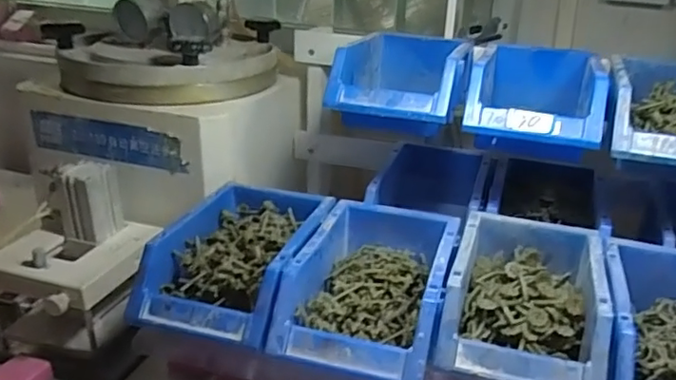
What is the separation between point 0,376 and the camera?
55.8 centimetres

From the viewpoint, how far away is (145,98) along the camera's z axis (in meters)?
0.626

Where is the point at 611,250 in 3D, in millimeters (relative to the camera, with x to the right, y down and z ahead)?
(239, 53, 480)

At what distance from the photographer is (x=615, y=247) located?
0.484 m

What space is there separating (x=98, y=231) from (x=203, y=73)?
20.2cm

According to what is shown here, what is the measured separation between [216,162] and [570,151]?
1.200 feet

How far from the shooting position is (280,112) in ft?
2.407

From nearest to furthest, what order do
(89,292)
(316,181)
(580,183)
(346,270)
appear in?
(346,270) → (89,292) → (580,183) → (316,181)

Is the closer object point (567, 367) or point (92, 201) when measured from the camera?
point (567, 367)

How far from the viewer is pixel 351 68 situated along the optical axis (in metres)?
0.582

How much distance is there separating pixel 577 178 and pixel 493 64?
0.167 meters

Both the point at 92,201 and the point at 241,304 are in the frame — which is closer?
the point at 241,304

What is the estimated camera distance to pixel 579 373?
39.6 centimetres

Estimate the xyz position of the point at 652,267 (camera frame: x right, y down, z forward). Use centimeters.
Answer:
(27.8, 6.8, 48.3)

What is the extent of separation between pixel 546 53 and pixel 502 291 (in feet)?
0.974

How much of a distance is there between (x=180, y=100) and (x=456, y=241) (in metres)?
0.342

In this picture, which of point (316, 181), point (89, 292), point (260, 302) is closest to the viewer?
point (260, 302)

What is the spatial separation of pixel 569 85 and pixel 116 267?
50.9 cm

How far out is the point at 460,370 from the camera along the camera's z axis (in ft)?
1.362

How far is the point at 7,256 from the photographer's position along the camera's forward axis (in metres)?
0.589

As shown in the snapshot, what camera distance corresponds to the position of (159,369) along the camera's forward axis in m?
0.609

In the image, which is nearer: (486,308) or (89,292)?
(486,308)

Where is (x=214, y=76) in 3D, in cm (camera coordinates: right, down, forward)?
(-13.5, -12.6, 64.1)
